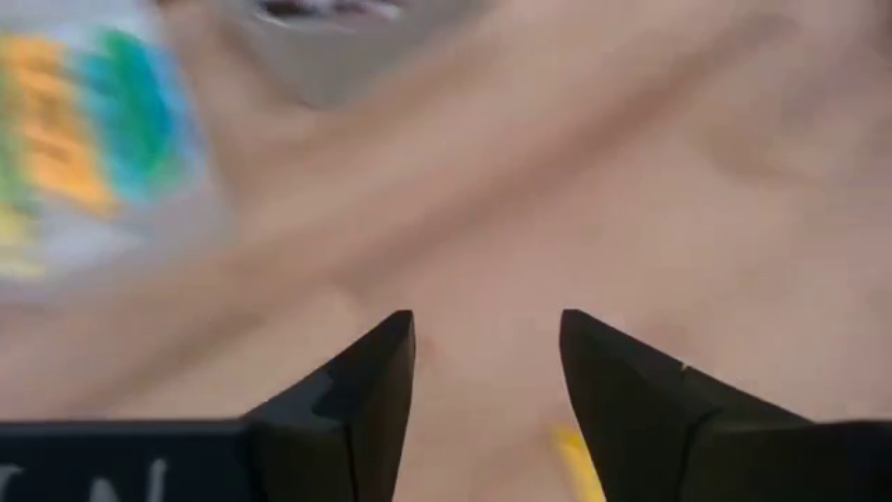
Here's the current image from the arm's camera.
Along the image's vertical axis, the grey bin at <324, 56> is displaced from the yellow marker at <567, 438> in this direction: up.
Best lateral move for the gripper to clear the grey bin at <324, 56>: right.
In this photo, the way the grey bin at <324, 56> must go, left or right, to reach the yellow marker at <567, 438> is right.
